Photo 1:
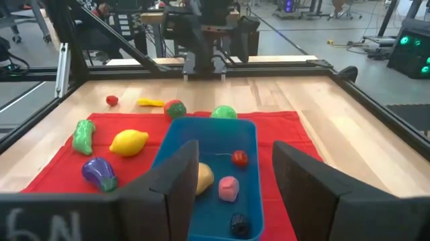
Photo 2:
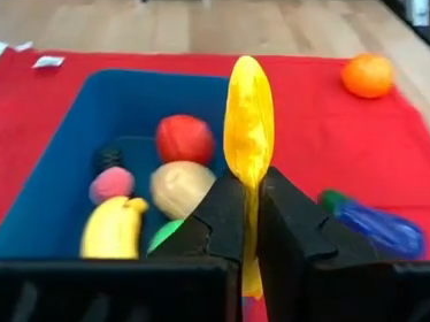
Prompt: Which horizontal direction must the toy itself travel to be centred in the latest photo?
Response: right

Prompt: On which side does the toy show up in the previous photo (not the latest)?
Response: left

